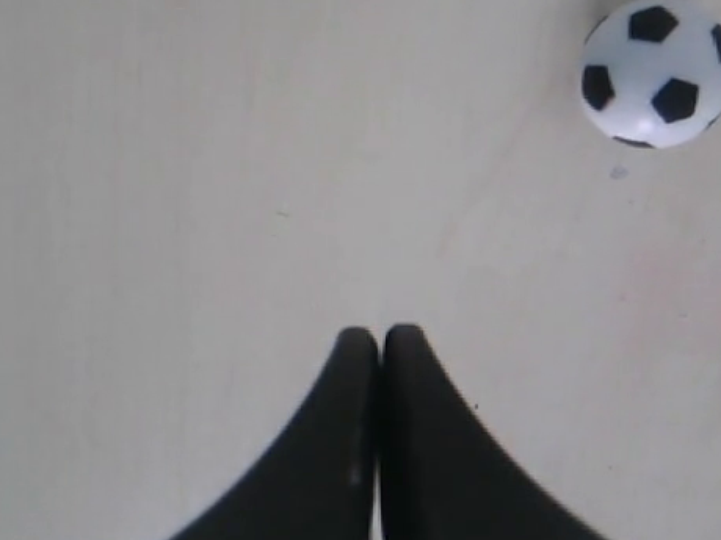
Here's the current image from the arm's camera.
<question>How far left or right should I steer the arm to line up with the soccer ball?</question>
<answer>5.9 cm to the right</answer>
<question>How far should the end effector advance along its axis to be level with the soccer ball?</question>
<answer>6.4 cm</answer>
